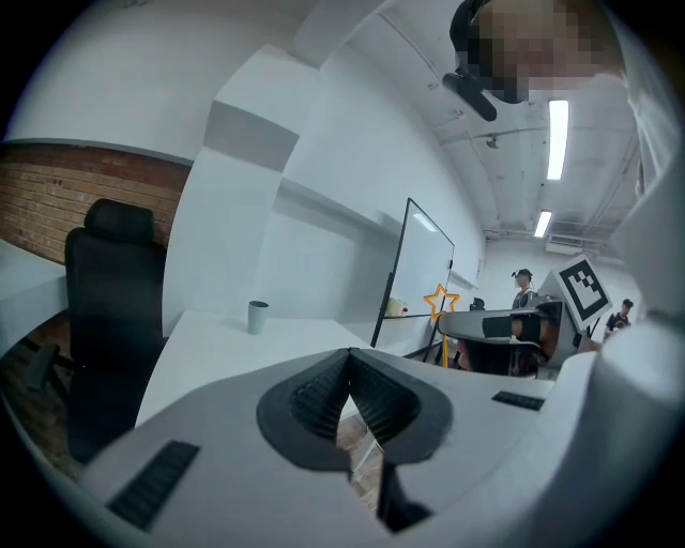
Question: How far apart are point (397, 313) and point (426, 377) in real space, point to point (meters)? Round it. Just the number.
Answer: 0.99

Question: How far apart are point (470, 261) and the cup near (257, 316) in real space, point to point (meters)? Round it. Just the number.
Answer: 3.61

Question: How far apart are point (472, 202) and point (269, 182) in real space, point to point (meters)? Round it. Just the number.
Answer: 3.73

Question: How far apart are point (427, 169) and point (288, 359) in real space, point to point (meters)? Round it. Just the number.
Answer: 2.04

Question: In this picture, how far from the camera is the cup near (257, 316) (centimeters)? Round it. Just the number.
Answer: 55

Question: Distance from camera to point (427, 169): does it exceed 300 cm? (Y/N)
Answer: N

